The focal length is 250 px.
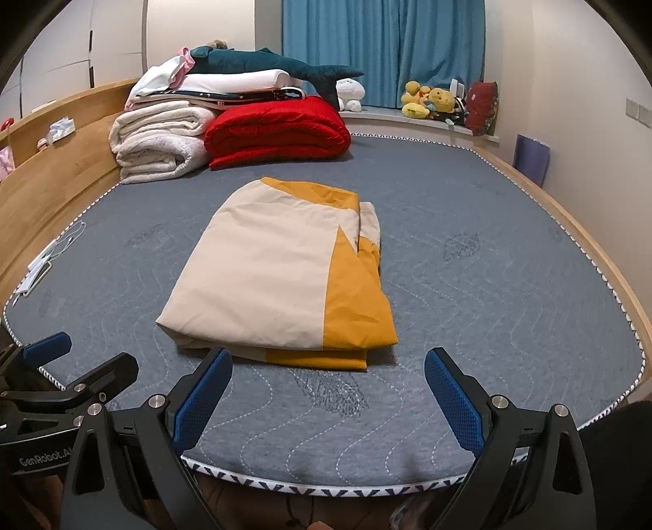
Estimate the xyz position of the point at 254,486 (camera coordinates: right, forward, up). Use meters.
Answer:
(-0.075, 0.185, -0.218)

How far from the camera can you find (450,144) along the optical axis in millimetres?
1240

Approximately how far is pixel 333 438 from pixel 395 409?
0.261 feet

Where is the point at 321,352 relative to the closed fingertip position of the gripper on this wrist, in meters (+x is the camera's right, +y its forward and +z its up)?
(-0.007, 0.167, -0.056)

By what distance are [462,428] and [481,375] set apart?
0.274m

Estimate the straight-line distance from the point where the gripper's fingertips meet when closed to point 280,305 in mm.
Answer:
177

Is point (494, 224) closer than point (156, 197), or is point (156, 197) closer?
point (494, 224)

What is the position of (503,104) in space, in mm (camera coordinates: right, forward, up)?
(1061, 957, 1026)

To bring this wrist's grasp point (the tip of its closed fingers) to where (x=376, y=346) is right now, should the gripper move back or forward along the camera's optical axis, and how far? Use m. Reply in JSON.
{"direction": "forward", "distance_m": 0.155}

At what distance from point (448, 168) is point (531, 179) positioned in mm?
651

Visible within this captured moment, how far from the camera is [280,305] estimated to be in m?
0.297

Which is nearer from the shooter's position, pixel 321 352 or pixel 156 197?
pixel 321 352

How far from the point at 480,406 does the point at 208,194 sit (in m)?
0.835

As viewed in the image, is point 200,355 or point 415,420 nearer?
point 415,420

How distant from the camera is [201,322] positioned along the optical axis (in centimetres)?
27.9

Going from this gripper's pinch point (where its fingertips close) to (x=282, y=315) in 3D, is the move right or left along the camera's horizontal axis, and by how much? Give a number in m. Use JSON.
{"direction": "left", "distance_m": 0.053}

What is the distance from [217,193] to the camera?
0.713 meters

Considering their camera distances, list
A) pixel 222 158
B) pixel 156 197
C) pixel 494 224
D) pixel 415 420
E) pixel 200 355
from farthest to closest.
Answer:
pixel 222 158 > pixel 156 197 > pixel 494 224 > pixel 200 355 > pixel 415 420

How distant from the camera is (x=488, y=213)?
62.0 cm

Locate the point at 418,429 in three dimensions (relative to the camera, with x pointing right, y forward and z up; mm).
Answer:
(104, 235, -175)

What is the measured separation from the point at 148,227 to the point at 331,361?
63.9cm

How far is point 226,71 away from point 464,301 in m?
1.233

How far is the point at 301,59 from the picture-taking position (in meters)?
1.412

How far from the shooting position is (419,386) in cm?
27.8

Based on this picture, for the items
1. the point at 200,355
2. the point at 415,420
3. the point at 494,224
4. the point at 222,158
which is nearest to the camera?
the point at 415,420

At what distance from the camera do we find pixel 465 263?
17.73 inches

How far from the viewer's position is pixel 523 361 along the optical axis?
0.921 ft
